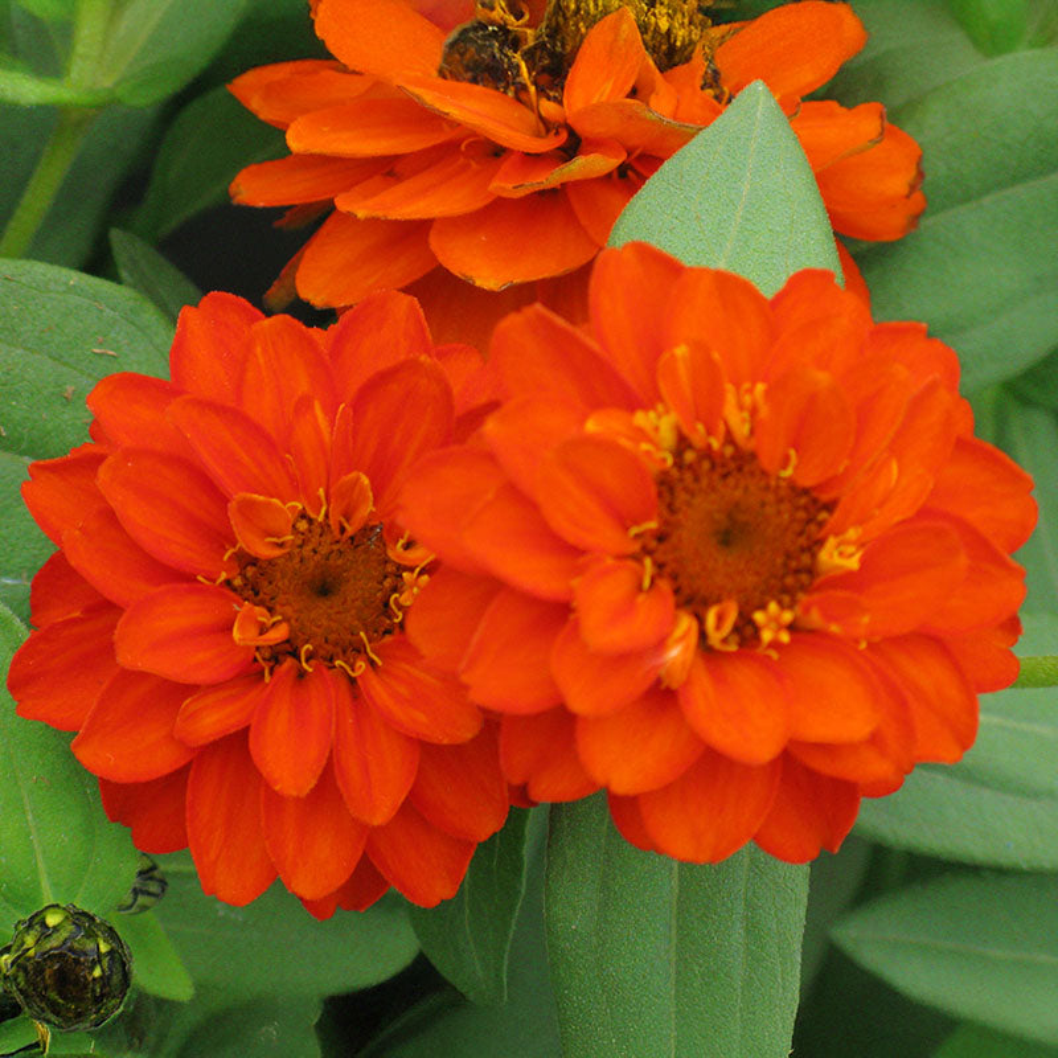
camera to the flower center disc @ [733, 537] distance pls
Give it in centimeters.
14.8 cm
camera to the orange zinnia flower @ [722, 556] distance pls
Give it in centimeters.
14.8 cm
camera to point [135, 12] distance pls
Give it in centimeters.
21.2 cm
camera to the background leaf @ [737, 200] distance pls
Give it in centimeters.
16.8 cm
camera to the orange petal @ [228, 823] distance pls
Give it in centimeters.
15.6 cm
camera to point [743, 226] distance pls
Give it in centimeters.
16.9 cm
